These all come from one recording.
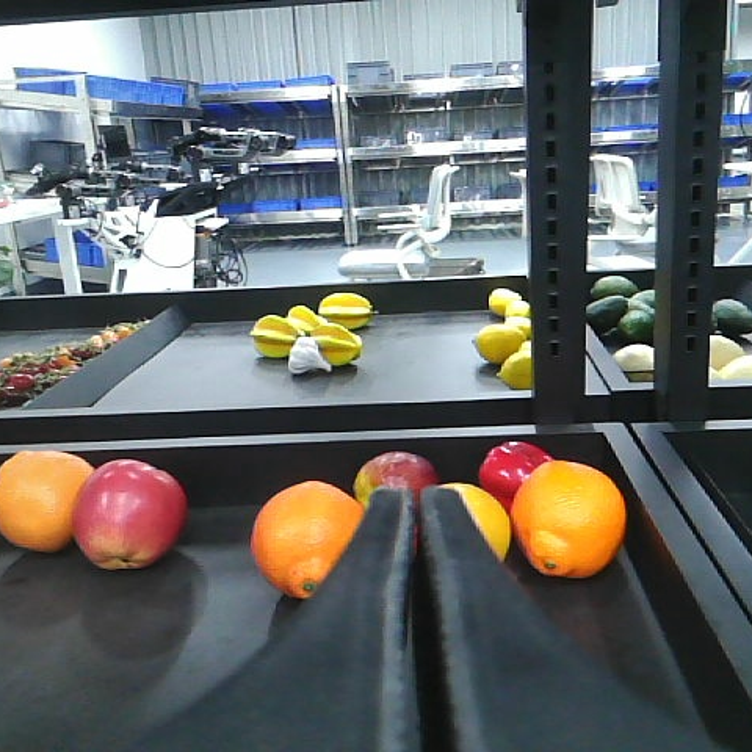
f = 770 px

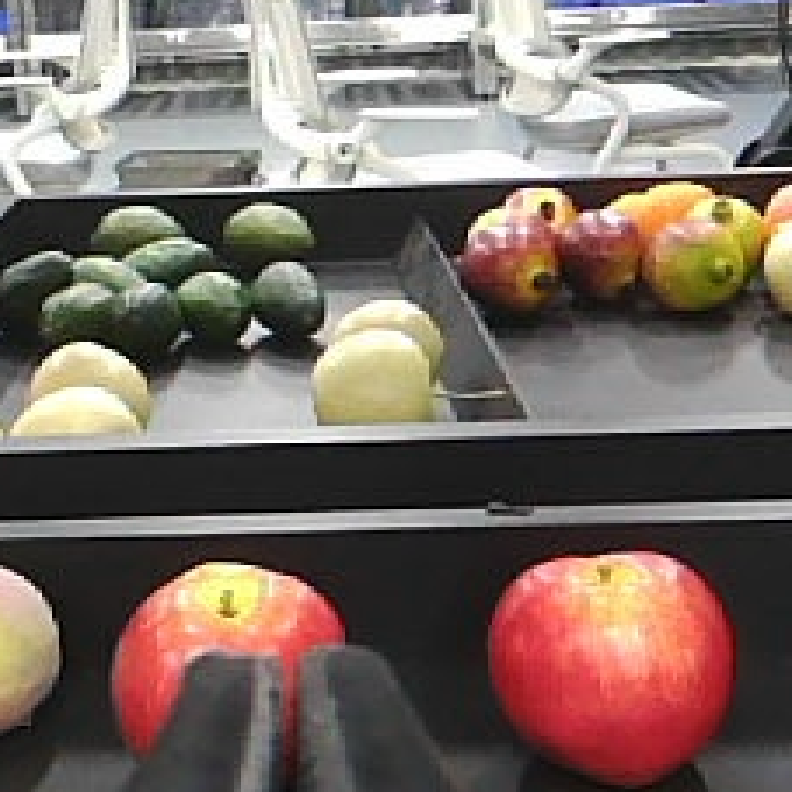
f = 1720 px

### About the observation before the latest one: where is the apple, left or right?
left

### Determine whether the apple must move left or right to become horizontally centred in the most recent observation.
left

